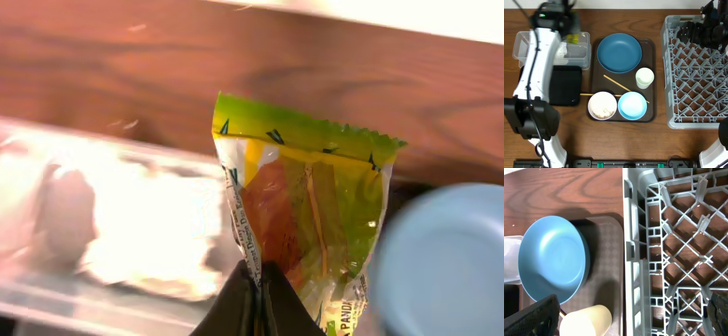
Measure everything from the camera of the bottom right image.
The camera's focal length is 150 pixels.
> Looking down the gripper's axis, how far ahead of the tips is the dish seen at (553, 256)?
278mm in the pointing direction.
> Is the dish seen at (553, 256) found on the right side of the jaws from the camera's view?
No.
